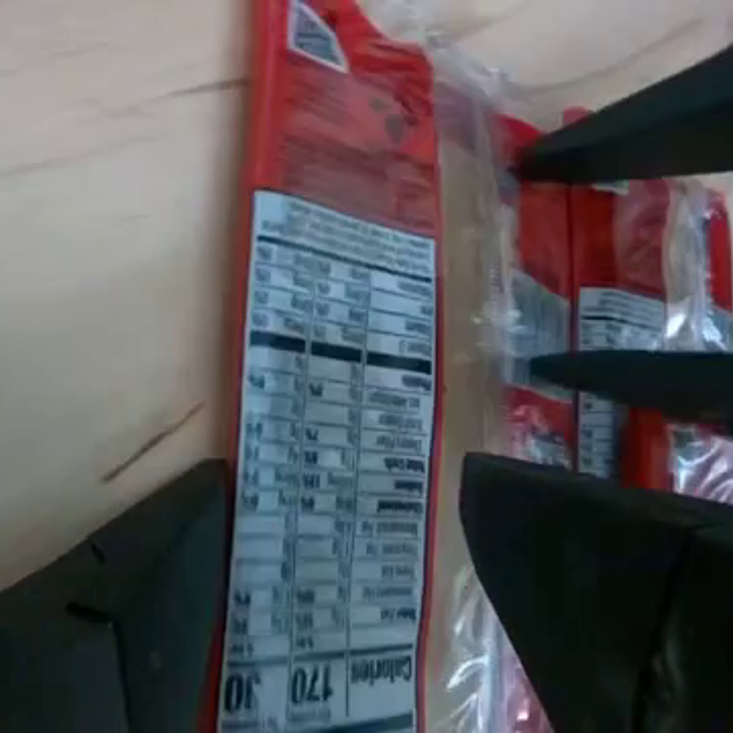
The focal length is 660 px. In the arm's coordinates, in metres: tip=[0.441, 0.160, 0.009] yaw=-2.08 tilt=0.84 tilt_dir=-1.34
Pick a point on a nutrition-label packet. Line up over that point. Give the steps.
Nutrition-label packet: pixel (322, 613)
Going straight down, the gripper lands at: (324, 489)
Offset right in the picture ≈ 0.001 m
Offset up in the picture ≈ -0.020 m
Picture right, in the arm's axes = (cos(yaw), sin(yaw)) = (cos(-2.08), sin(-2.08)) = (-0.487, -0.873)
Picture up, in the arm's axes = (-sin(yaw), cos(yaw)) = (0.873, -0.487)
Move = offset right × picture right + offset up × picture up = 0.001 × (-0.487, -0.873) + (-0.020) × (0.873, -0.487) = (-0.018, 0.009) m
Goal = tip + move = (0.441, 0.160) + (-0.018, 0.009) = (0.423, 0.169) m
Length of the move = √((-0.018)² + 0.009²) = 0.02012 m
Lined up to begin with (within 0.02 m)? 0.02012 ≥ 0.02, so no
